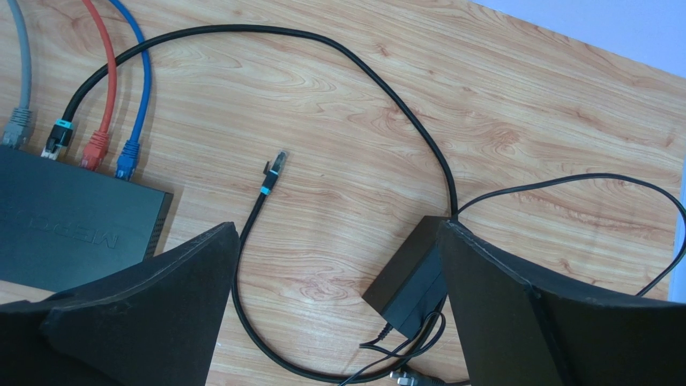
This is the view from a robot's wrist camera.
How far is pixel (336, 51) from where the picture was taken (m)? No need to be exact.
0.35

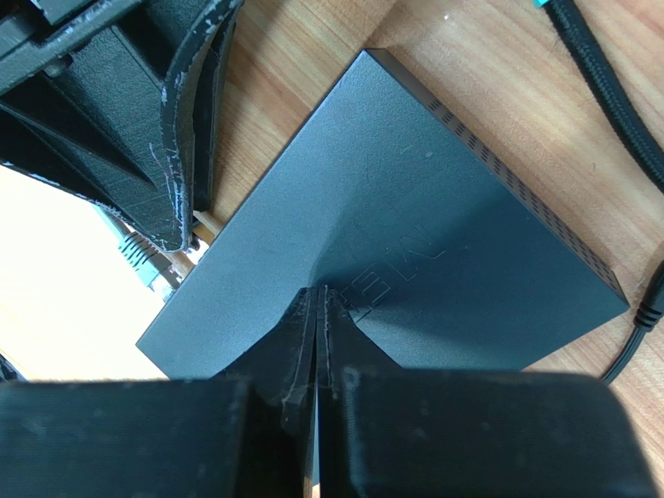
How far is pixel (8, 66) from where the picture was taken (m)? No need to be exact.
0.09

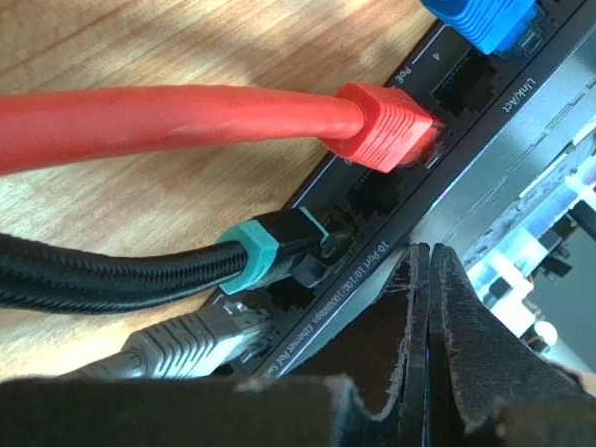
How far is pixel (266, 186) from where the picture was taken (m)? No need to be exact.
0.13

